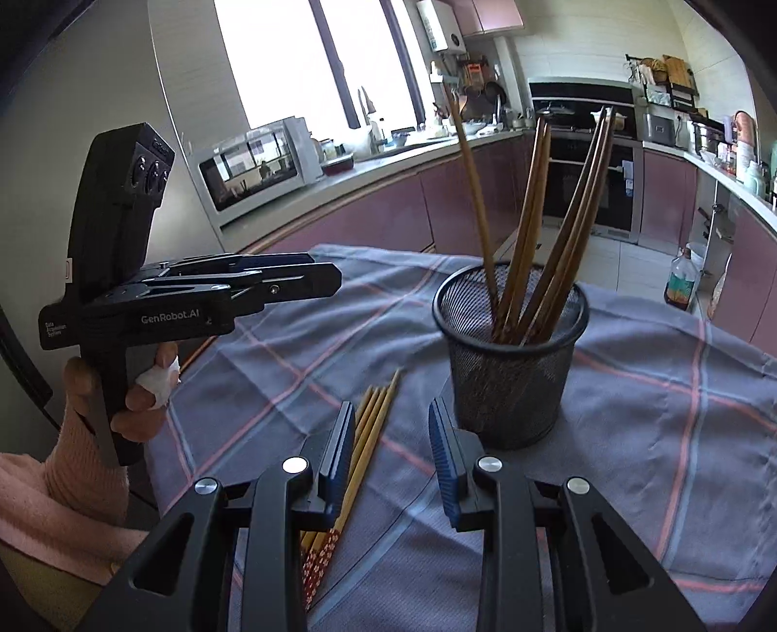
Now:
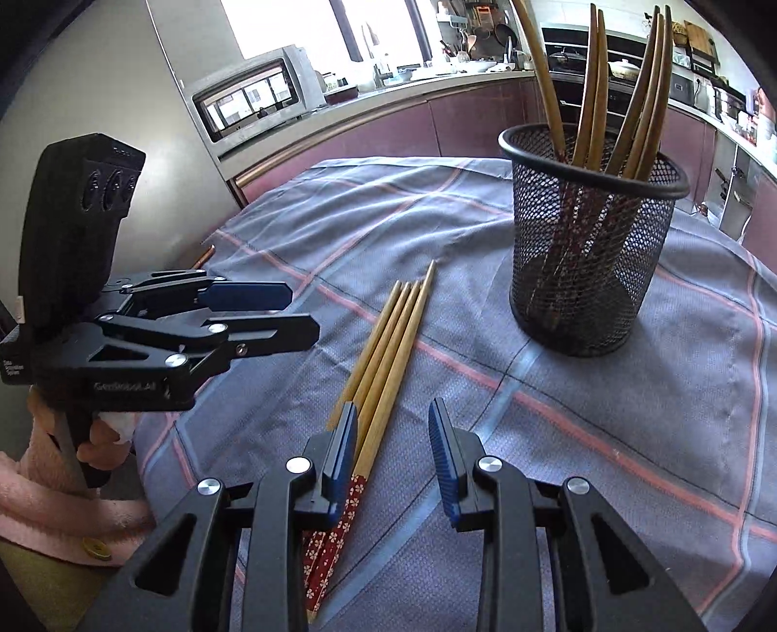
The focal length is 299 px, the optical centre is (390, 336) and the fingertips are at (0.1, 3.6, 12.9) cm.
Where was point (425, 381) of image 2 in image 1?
[385, 466]
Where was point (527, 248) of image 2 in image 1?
[463, 363]
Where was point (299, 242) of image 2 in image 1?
[294, 339]
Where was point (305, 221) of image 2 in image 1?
[300, 316]
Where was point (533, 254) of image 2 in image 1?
[467, 368]
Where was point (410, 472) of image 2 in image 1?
[370, 529]
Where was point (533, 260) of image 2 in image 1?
[467, 373]
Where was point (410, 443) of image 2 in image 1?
[371, 510]
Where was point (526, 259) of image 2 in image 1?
[461, 372]
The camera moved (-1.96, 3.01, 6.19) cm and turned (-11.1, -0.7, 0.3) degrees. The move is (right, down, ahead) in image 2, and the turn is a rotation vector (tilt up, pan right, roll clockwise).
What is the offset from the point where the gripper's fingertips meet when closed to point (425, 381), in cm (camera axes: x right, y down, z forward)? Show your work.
Match in image 1: (385, 466)
Lens distortion: small
Corrected for the turn = (385, 466) rotated by (11.1, 0.7, -0.3) degrees = (389, 402)
Disparity in x = 389 - 425 = -36 px
Pixels from centre = 389 - 390 = -1 px
Depth = (focal length * move right - pixels from centre * move ahead) / disparity = (299 * (-1.96) - (-1) * 6.19) / (-36) = (-586.04 - (-6.19)) / (-36) = -579.85 / (-36) = 16.1 cm
Right of the camera = (x - centre x) * depth / focal length = (425 - 390) * 16.1 / 299 = 1.9 cm
Down from the camera = (y - centre y) * depth / focal length = (381 - 336) * 16.1 / 299 = 2.4 cm
Offset = (right, down, depth) - fingertips = (1.9, 2.4, 16.1) - (0.1, 3.6, 12.9) = (1.8, -1.2, 3.2) cm
Between the fingers? no
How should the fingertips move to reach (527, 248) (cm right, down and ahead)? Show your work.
Match in image 1: (463, 363)
Lens distortion: too large to triangulate
Depth ≈ 12.5 cm
Right of the camera ≈ 6.4 cm
Down from the camera ≈ -4.1 cm
Offset = (right, down, depth) - fingertips = (6.4, -4.1, 12.5) - (0.1, 3.6, 12.9) = (6.3, -7.7, -0.4) cm
Between the fingers? no
